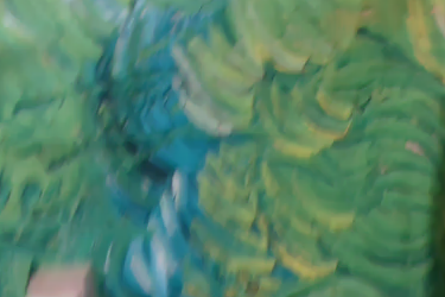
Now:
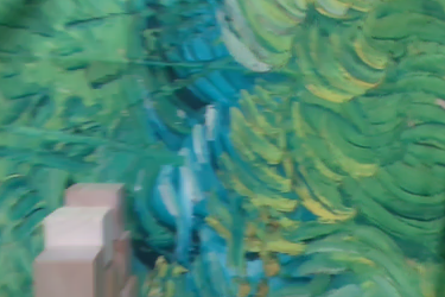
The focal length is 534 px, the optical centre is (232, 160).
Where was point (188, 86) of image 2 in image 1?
[149, 158]
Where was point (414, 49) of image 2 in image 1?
[378, 95]
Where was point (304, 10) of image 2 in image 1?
[261, 68]
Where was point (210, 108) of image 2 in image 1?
[175, 178]
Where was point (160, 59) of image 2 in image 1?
[117, 135]
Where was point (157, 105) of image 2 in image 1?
[118, 181]
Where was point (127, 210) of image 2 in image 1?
[99, 293]
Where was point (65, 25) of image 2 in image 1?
[12, 112]
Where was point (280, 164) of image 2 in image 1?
[254, 225]
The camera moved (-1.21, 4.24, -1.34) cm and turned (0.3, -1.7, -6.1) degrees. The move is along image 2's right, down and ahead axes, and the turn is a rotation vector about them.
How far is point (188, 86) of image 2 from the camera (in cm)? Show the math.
Same point in image 1: (149, 158)
Lens distortion: small
With the camera's turn undone = (149, 158) rotated by (-0.3, 1.7, 6.1) degrees = (166, 153)
Shift in y = 153 - 86 = 67 px
Pixels from centre = 153 - 160 = -7 px
Depth = (focal length × move down - pixels from centre × move ahead) / shift = (534 × 4.24 - (-7) × (-1.34)) / 67 = (2264.16 - 9.38) / 67 = 2254.78 / 67 = 33.7 cm
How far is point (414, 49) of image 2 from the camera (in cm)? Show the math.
Same point in image 1: (378, 95)
Lens distortion: small
With the camera's turn undone = (378, 95) rotated by (-0.3, 1.7, 6.1) degrees = (401, 114)
Shift in y = 114 - 49 = 65 px
Pixels from centre = 114 - 160 = -46 px
Depth = (focal length × move down - pixels from centre × move ahead) / shift = (534 × 4.24 - (-46) × (-1.34)) / 65 = (2264.16 - 61.64) / 65 = 2202.52 / 65 = 33.9 cm
